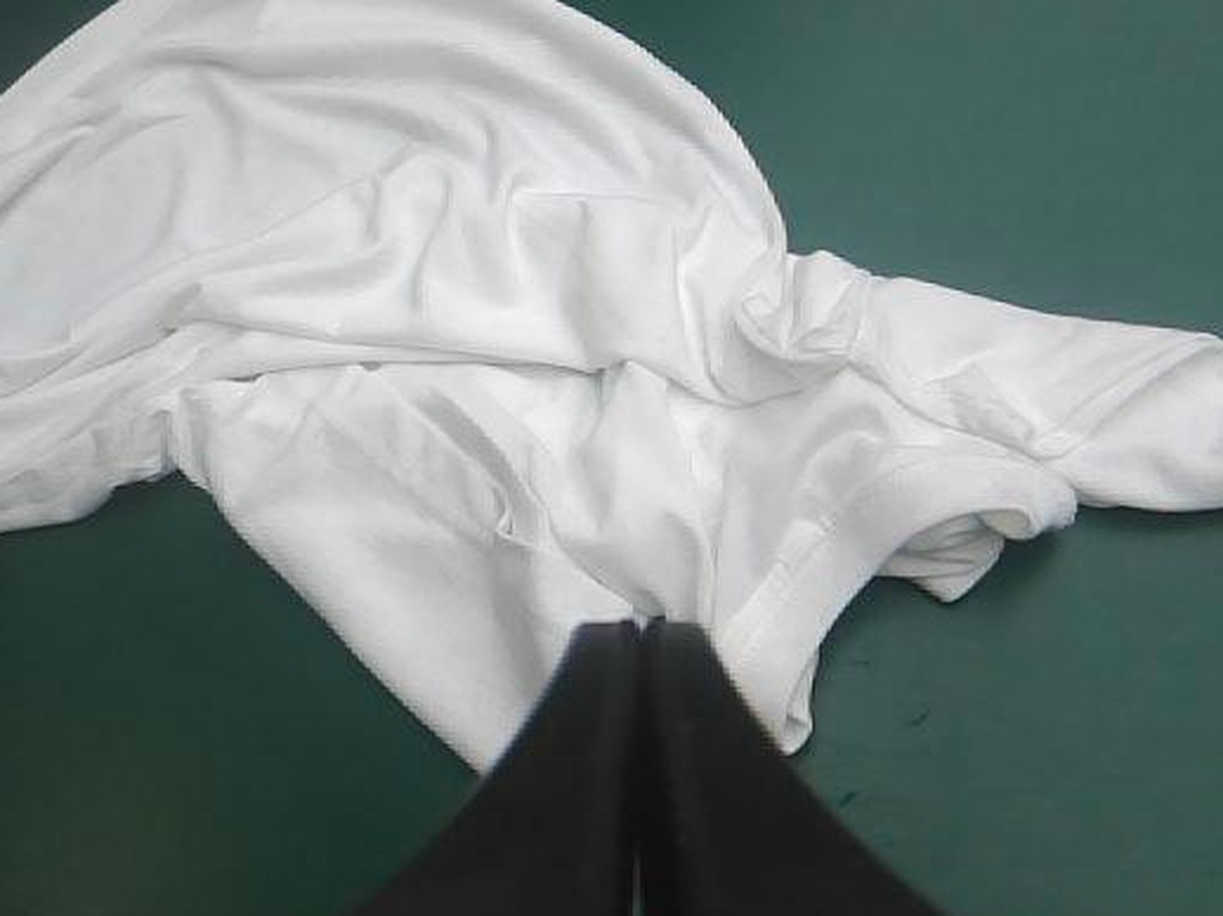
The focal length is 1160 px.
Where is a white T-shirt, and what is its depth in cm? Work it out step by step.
Location: (348, 234)
Opposite edges: (476, 763), (717, 114)
Size in pixels = sqrt((717 - 476)**2 + (763 - 114)**2) = 692 px
True size ~ 26.2 cm
Distance = focal length * true size / size in pixels = 1160 * 26.2 / 692 = 43.9 cm
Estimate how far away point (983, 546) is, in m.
0.370
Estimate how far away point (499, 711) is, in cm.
38.4
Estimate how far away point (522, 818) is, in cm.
8.1
